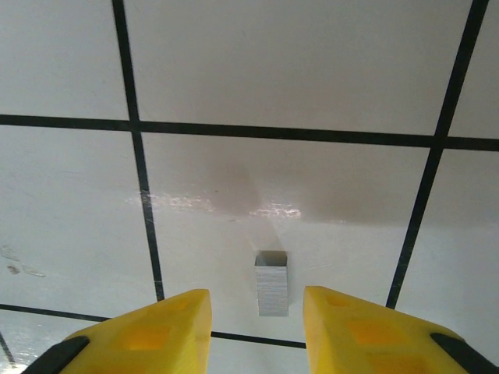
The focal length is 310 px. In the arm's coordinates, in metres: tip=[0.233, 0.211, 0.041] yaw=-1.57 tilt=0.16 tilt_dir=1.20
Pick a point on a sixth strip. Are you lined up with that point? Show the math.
Sixth strip: at (272, 283)
Where the gripper would land: (266, 246)
Gap right in the picture ≈ 0.003 m
Gap up in the picture ≈ -0.017 m
Picture right, in the arm's axes = (cos(yaw), sin(yaw)) = (cos(-1.57), sin(-1.57)) = (0.001, -1.000)
Picture up, in the arm's axes = (-sin(yaw), cos(yaw)) = (1.000, 0.001)
Move = gap right × picture right + gap up × picture up = 0.003 × (0.001, -1.000) + (-0.017) × (1.000, 0.001) = (-0.017, -0.003) m
Target = tip + move = (0.233, 0.211) + (-0.017, -0.003) = (0.216, 0.208) m
Length of the move = √((-0.017)² + (-0.003)²) = 0.017 m
Lined up (within 0.02 m)? 0.017 < 0.02, so yes
